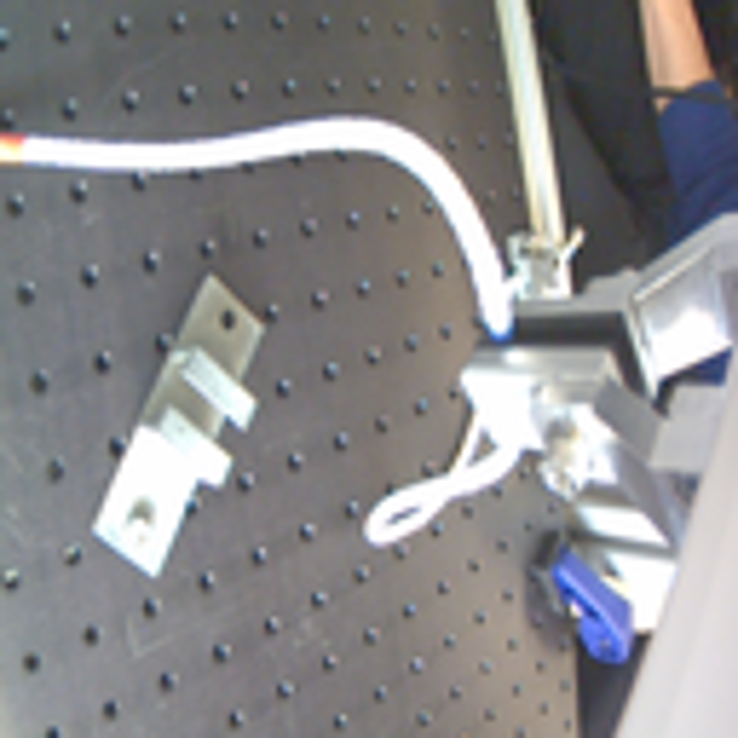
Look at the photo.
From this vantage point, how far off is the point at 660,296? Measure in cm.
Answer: ~11.7cm
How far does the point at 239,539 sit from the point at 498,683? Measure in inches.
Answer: ~7.2in
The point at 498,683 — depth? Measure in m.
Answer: ~0.335m
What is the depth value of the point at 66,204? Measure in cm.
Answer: ~20.4cm
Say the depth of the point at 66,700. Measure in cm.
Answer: ~19.7cm
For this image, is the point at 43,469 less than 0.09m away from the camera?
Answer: no
